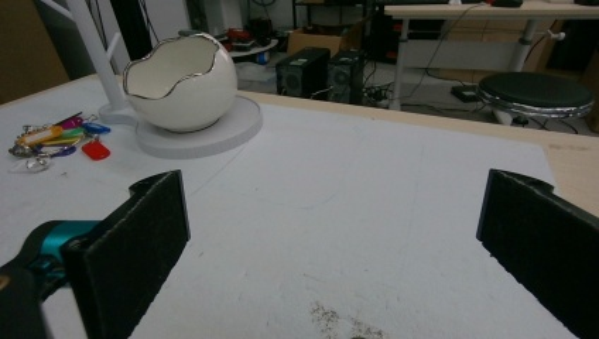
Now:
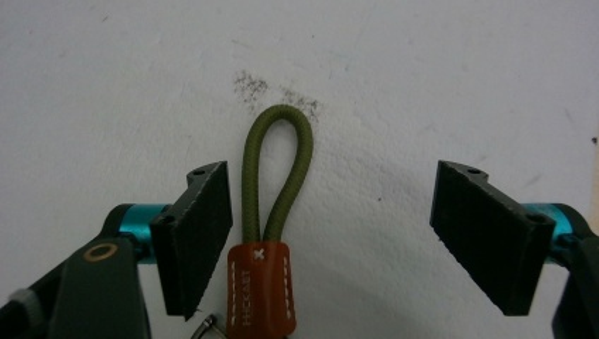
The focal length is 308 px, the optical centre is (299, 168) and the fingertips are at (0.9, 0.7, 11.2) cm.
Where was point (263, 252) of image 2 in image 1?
out of view
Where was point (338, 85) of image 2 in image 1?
[395, 315]
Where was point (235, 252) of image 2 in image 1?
out of view
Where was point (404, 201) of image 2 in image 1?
out of view
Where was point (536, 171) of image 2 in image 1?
out of view
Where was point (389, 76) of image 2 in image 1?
[434, 306]
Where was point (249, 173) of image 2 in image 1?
out of view
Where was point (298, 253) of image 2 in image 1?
out of view
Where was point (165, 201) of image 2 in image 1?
out of view
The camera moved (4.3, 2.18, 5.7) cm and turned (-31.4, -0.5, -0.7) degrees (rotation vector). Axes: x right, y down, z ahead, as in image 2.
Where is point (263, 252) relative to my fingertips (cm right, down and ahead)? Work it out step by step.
Match in image 1: out of view, so can't triangulate
Depth by eye ~ 11.6 cm
Right of the camera = (x - centre x) * depth / focal length = (263 - 299) * 11.6 / 308 = -1.4 cm
Down from the camera = (y - centre y) * depth / focal length = (252 - 168) * 11.6 / 308 = 3.2 cm
Offset = (right, down, depth) - fingertips = (-1.4, 3.2, 11.6) - (0.9, 0.7, 11.2) = (-2.3, 2.5, 0.4) cm
Is that point where the fingertips would close? no
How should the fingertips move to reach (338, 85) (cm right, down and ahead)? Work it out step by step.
Match in image 1: (395, 315)
Lens distortion: small
With the camera's turn undone = (395, 315) rotated by (31.4, 0.5, 0.7) degrees = (388, 137)
Disparity in y = 137 - 85 = 52 px
Pixels from centre = 137 - 168 = -31 px
Depth = (focal length * move down - pixels from centre * move ahead) / disparity = (308 * 2.18 - (-31) * 5.7) / 52 = (671.44 - (-176.7)) / 52 = 848.14 / 52 = 16.3 cm
Right of the camera = (x - centre x) * depth / focal length = (338 - 299) * 16.3 / 308 = 2.1 cm
Down from the camera = (y - centre y) * depth / focal length = (85 - 168) * 16.3 / 308 = -4.4 cm
Offset = (right, down, depth) - fingertips = (2.1, -4.4, 16.3) - (0.9, 0.7, 11.2) = (1.2, -5.1, 5.1) cm
Is that point where the fingertips would close? no
